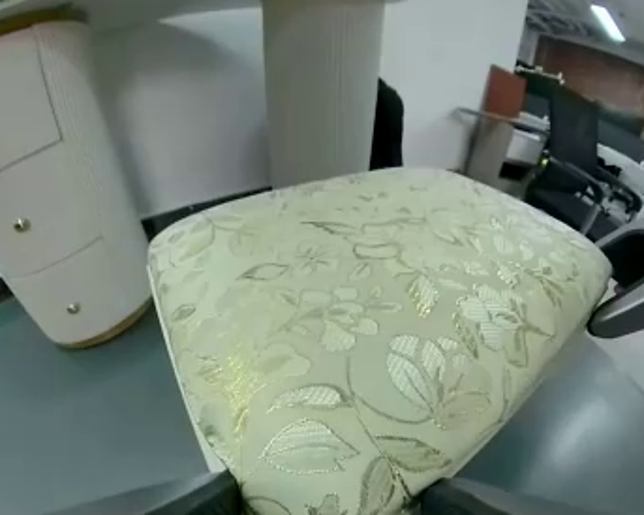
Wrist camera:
For the spot at pixel column 177, row 91 and the spot at pixel column 376, row 354, whose distance to the camera is larger?
The spot at pixel column 177, row 91 lies farther out.
Let me know the depth of the spot at pixel column 509, row 326. [centimetres]
9.8 cm from the camera.
What's the depth of the spot at pixel column 451, row 365 in this frame in centimetres?
That's 8.7 cm.
Report the depth value at the spot at pixel column 509, row 294. [centimetres]
That's 11.0 cm.
